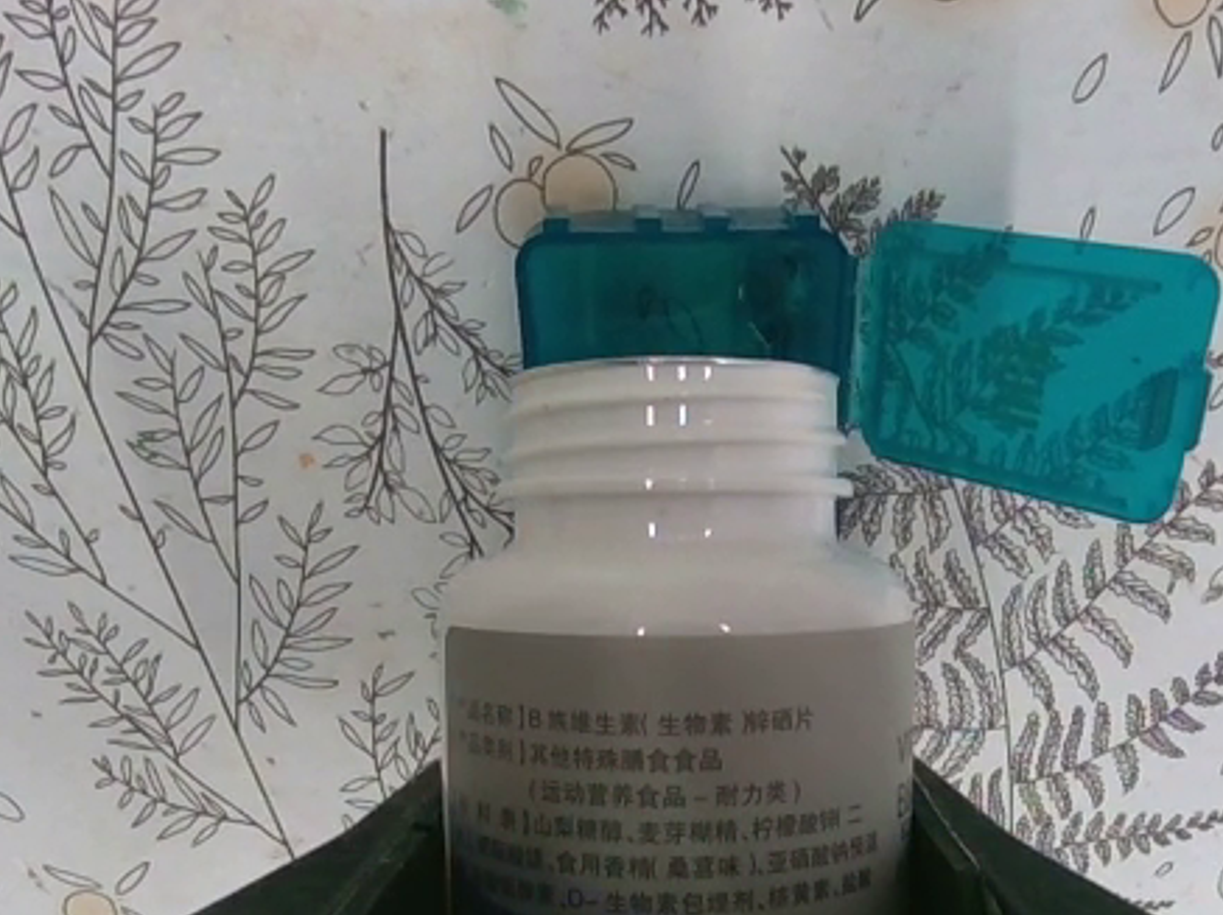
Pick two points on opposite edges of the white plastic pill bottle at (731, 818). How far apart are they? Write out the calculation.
Actual size ≈ 4.7 cm
Opposite edges: (449, 823), (908, 815)
Size in pixels = sqrt((908 - 449)^2 + (823 - 815)^2) = 459 px
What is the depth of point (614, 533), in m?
0.105
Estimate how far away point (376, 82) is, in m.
0.133
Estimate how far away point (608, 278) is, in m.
0.124
